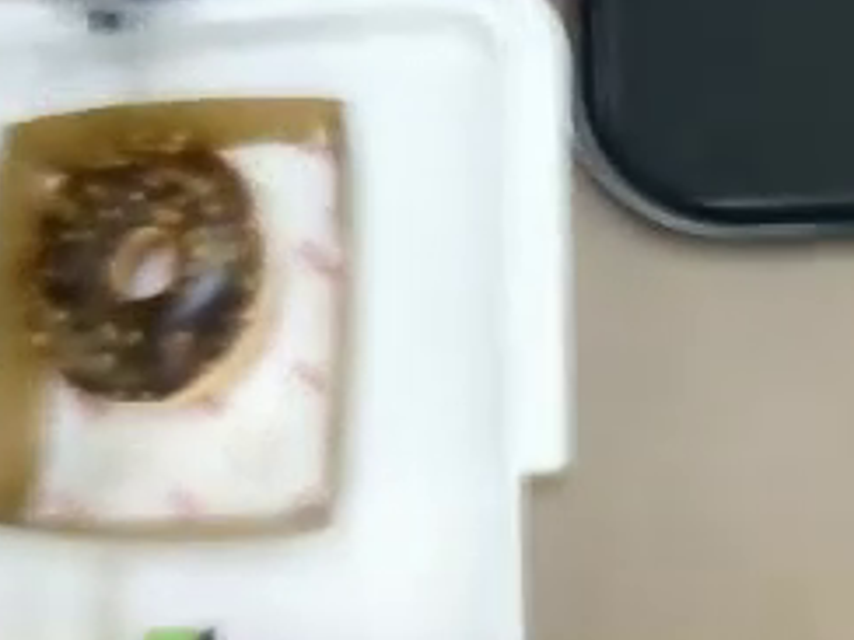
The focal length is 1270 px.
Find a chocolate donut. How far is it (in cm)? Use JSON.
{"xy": [148, 271], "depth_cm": 42.0}
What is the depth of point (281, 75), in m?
0.453
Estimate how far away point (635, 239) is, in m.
0.431
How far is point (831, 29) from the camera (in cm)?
44.0
